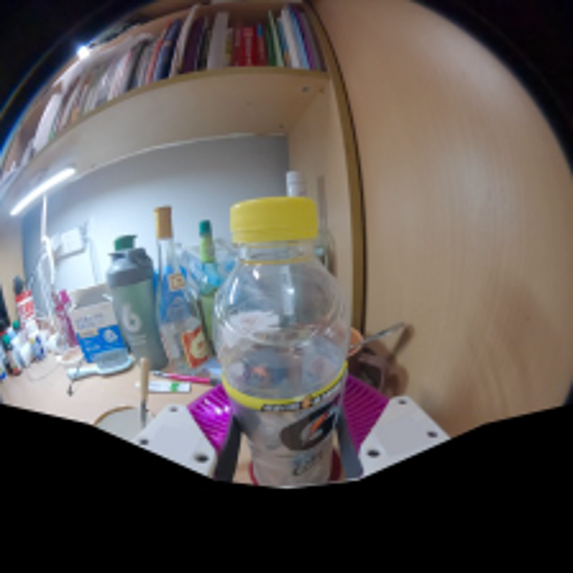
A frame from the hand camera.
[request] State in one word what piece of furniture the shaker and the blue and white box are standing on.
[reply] Desk
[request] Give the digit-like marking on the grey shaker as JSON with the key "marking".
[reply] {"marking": "6"}
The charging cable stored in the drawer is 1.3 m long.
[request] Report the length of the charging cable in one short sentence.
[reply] The charging cable is 1.3 m long.
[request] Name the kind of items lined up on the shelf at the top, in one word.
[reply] Books
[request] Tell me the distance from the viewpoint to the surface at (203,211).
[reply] Around 56.7 centimeters.
